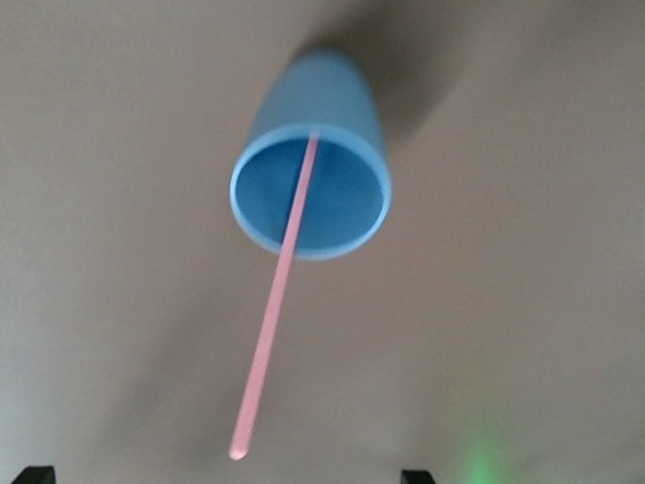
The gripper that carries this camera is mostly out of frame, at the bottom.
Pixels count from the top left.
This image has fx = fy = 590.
The alignment correction needed for the blue cup @ (321,95) in the gripper frame is 35 mm to the right and 129 mm up.
The distance between the camera and the blue cup @ (321,95) comes out to 279 mm.
